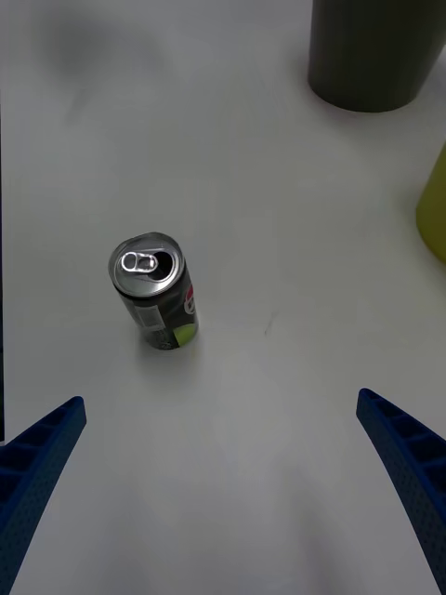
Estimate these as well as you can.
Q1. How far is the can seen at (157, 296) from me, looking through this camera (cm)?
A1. 24.2 cm

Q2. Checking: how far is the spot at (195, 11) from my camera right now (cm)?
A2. 61.2 cm

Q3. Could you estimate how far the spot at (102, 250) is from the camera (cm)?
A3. 37.4 cm

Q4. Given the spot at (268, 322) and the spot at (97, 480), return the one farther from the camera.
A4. the spot at (268, 322)

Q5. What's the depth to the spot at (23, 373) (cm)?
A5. 30.6 cm

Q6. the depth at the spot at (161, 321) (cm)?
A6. 27.1 cm

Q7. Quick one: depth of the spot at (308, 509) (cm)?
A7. 26.4 cm

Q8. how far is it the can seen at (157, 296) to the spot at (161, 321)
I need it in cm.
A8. 3.5 cm

